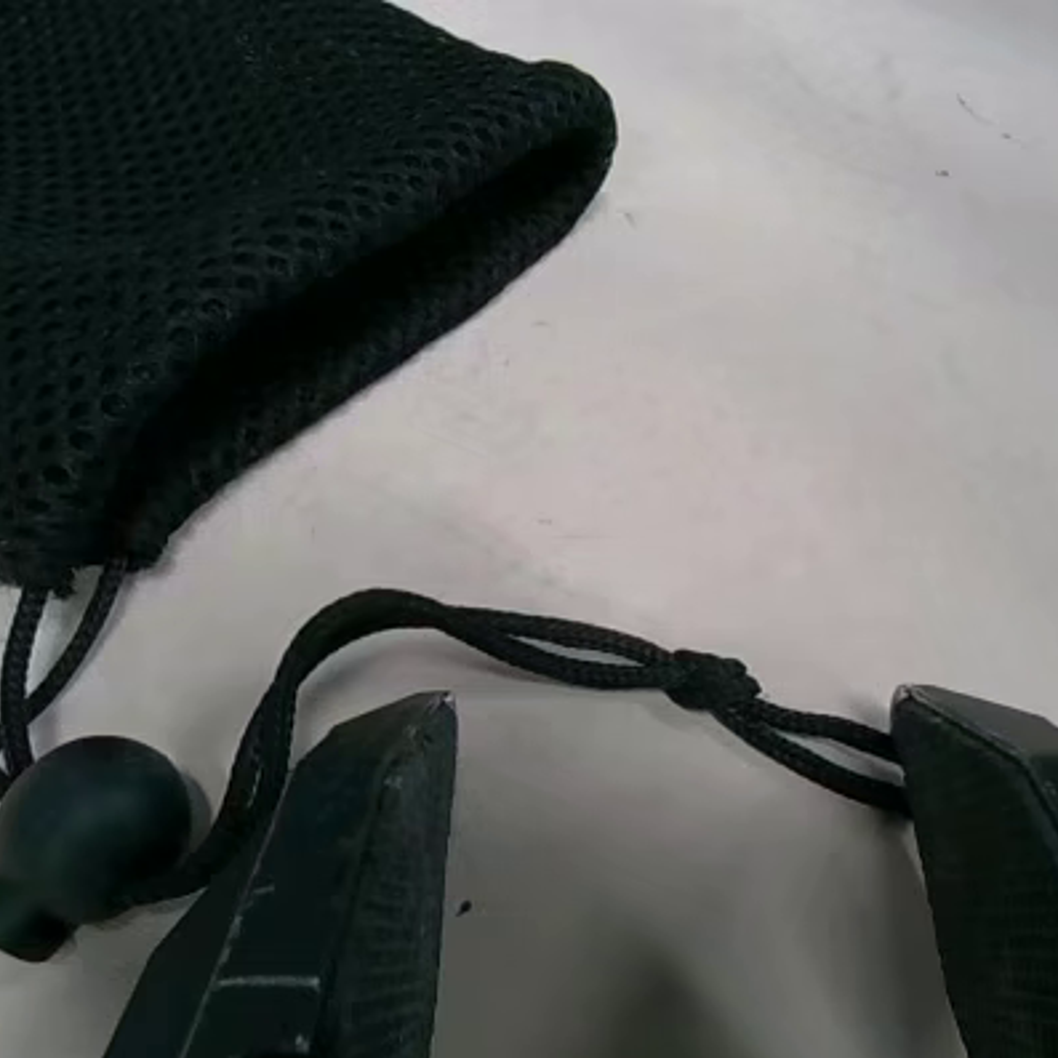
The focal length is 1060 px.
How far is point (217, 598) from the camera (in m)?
0.11
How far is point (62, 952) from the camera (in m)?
0.10
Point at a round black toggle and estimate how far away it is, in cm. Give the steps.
Pixel: (70, 840)
Edge pixels: (13, 786), (132, 905)
Span in pixels = sqrt((132 - 13)**2 + (905 - 786)**2) = 168 px
Physical span ~ 1.4 cm
Distance from the camera = focal length * physical span / span in pixels = 1060 * 1.4 / 168 = 8.8 cm
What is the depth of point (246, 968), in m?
0.06
